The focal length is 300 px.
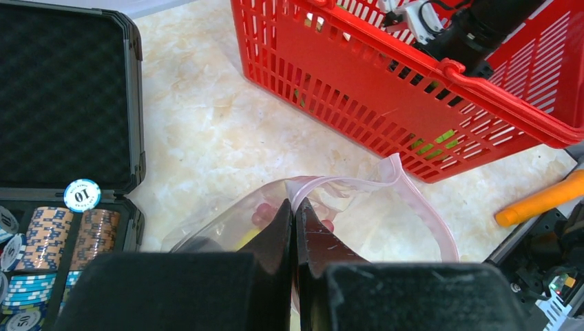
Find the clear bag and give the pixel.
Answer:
[386, 228]

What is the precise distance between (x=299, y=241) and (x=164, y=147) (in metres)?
0.425

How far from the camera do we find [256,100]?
0.523 meters

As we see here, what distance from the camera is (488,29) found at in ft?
1.035

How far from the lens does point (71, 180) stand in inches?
14.50

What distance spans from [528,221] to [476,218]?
0.098 meters

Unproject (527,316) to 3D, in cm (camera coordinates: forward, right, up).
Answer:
(43.0, 33.8, -22.1)

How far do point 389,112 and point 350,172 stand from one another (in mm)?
134

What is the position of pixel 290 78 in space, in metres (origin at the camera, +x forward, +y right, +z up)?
(0.463, -0.009, 0.135)

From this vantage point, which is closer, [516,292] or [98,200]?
[98,200]

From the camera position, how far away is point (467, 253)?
0.476 meters

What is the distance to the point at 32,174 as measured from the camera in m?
0.360

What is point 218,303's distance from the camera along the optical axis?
0.099ft

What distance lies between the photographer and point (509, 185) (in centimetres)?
54.3

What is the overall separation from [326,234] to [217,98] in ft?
1.507

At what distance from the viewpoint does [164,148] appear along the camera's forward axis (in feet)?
1.504

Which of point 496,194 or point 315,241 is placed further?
point 496,194
